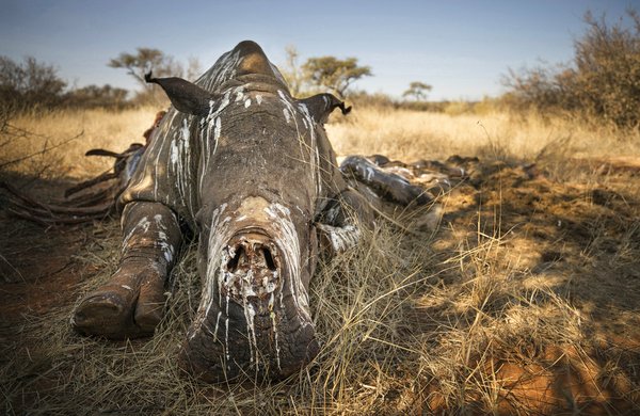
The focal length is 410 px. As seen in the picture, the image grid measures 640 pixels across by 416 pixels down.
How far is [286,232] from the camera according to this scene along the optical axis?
1.88 metres

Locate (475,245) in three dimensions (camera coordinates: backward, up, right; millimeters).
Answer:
(-3764, -349, 1432)

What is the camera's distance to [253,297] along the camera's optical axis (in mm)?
1632

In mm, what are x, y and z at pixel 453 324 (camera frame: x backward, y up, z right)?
(-2510, -719, 824)

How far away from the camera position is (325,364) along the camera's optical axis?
2.00m

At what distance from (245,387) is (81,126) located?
435 inches

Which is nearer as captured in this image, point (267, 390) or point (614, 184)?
point (267, 390)

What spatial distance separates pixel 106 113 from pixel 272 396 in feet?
56.3

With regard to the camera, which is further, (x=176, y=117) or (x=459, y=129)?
(x=459, y=129)

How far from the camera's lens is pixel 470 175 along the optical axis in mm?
6426

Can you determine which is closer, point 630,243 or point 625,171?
point 630,243

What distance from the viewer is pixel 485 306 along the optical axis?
8.78 feet

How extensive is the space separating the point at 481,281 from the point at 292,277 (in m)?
1.51

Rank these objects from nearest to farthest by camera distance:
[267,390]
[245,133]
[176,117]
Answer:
[267,390], [245,133], [176,117]

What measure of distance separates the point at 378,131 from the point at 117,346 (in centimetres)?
944

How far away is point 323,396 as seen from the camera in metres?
1.86

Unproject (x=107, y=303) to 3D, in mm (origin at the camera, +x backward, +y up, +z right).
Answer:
(-2152, -504, -1123)

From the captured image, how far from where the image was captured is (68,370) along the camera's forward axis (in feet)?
6.91

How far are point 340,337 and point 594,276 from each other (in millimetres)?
2313

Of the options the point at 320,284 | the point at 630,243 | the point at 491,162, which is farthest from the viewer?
the point at 491,162

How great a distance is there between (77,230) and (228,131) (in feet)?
9.37

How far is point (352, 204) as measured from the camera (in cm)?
337

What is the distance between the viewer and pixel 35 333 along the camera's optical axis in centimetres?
242
